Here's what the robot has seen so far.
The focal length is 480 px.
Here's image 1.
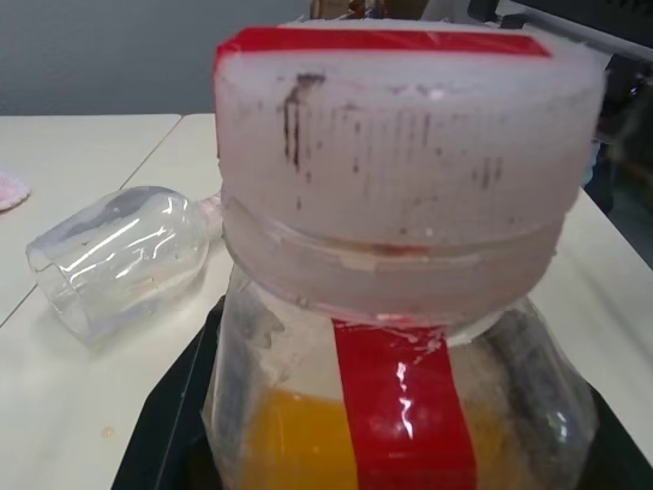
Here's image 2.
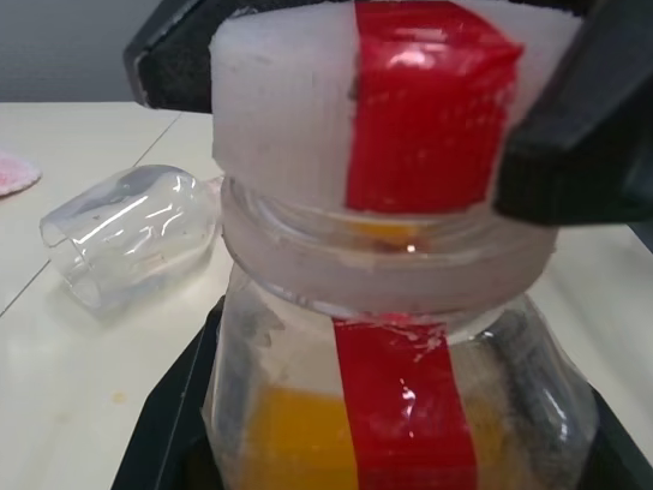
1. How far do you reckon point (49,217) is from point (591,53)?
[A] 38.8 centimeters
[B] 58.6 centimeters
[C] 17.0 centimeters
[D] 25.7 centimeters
[D]
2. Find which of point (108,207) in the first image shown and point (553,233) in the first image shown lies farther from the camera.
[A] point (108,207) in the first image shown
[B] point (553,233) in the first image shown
[A]
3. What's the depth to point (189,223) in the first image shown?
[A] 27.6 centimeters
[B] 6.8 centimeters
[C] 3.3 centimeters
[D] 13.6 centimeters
[A]
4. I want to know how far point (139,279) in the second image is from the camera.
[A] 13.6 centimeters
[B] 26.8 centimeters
[B]
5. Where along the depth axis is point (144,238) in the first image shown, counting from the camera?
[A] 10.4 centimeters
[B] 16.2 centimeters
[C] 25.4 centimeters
[C]
